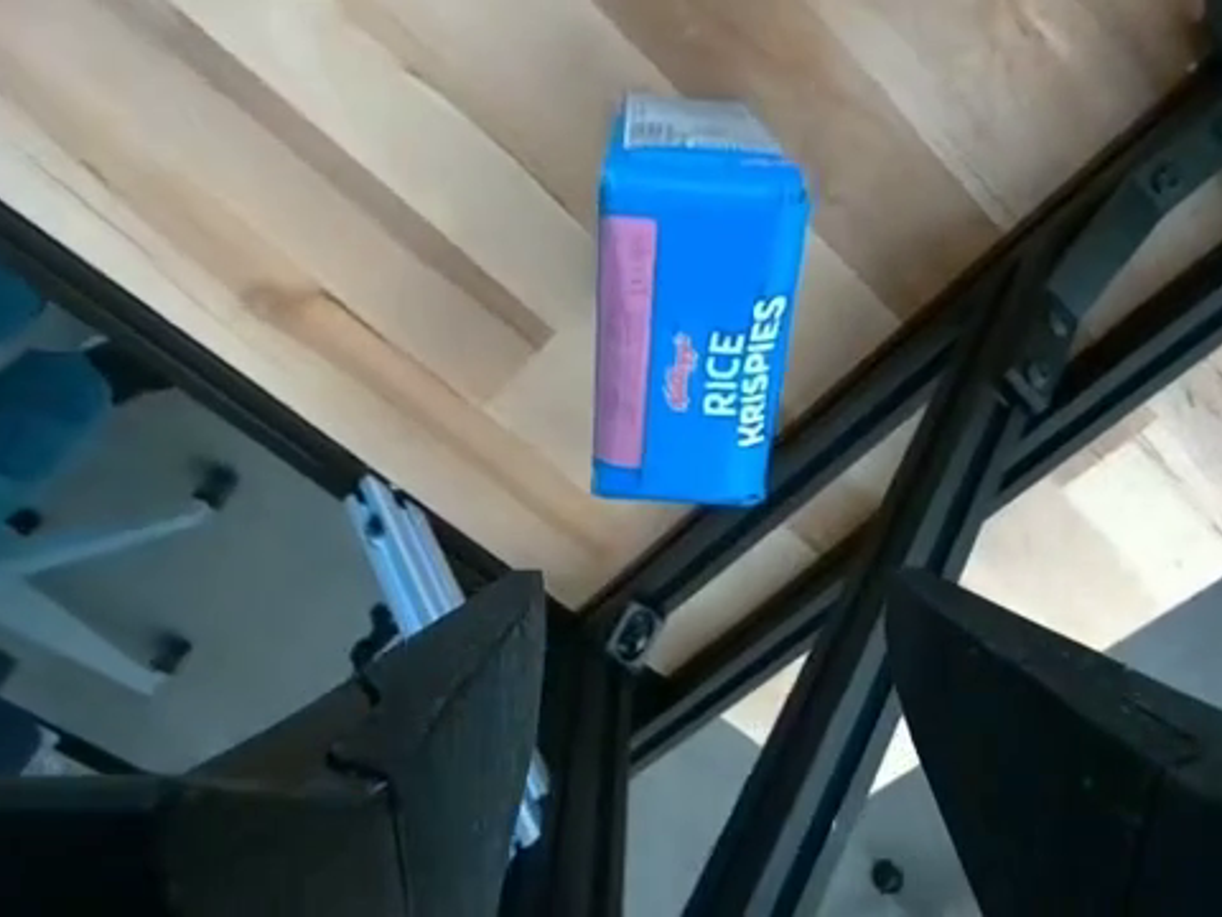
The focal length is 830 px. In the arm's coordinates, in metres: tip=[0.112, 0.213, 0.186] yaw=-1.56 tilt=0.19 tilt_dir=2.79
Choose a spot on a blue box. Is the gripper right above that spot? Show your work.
Blue box: pixel (701, 194)
Going straight down, the gripper lands at: (724, 369)
Offset right in the picture ≈ -0.006 m
Offset up in the picture ≈ 0.035 m
Picture right, in the arm's axes = (cos(yaw), sin(yaw)) = (cos(-1.56), sin(-1.56)) = (0.011, -1.000)
Picture up, in the arm's axes = (-sin(yaw), cos(yaw)) = (1.000, 0.011)
Move = offset right × picture right + offset up × picture up = -0.006 × (0.011, -1.000) + 0.035 × (1.000, 0.011) = (0.035, 0.006) m
Goal = tip + move = (0.112, 0.213) + (0.035, 0.006) = (0.147, 0.219) m
Distance to move = √(0.035² + 0.006²) = 0.036 m
Lined up (within 0.02 m)? 0.036 ≥ 0.02, so no
